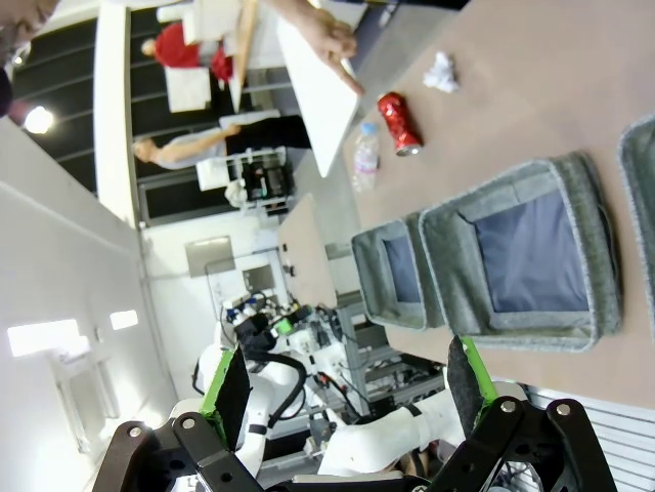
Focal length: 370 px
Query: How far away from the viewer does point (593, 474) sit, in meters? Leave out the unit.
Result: 0.06
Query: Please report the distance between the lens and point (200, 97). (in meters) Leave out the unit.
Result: 4.77
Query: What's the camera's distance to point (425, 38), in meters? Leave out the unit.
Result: 1.76
